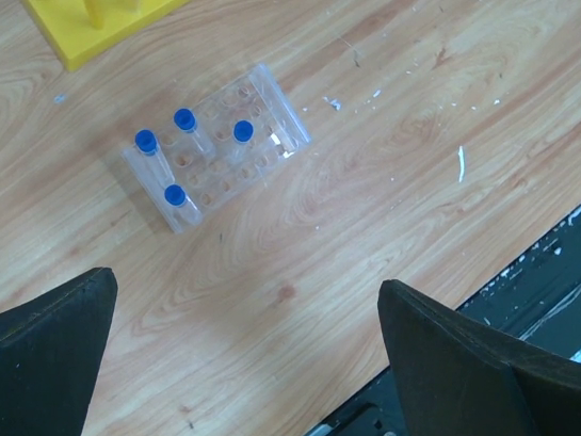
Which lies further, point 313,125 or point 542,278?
point 542,278

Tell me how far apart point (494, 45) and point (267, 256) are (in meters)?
0.301

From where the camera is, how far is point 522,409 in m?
0.074

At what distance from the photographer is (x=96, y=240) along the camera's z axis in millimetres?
360

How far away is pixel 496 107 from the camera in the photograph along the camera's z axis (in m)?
0.466

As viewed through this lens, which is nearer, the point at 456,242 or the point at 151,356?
the point at 151,356

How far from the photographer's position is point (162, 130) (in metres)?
0.373

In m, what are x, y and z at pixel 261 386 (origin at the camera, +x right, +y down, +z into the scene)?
(-0.026, 0.148, 0.400)

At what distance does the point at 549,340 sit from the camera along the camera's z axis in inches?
18.86

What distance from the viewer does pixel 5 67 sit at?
13.37 inches

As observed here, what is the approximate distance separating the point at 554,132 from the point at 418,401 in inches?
17.87

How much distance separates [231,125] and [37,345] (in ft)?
1.021

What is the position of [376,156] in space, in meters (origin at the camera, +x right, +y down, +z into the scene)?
(0.077, -0.056, 0.430)

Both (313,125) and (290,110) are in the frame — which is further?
(313,125)

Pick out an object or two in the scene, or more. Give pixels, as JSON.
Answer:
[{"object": "clear tube rack", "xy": [219, 145]}]

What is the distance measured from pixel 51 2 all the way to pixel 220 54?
0.136m

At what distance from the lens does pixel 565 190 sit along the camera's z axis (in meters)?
0.489

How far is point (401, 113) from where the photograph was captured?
437 mm
